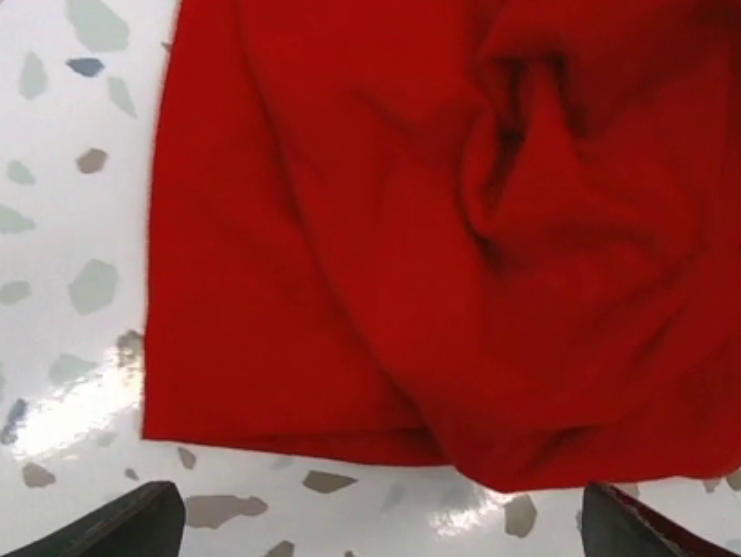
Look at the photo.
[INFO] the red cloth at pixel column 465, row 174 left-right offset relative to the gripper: Right 2 cm.
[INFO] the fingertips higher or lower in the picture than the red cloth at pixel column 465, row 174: Lower.
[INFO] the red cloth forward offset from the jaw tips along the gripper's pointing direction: 11 cm.
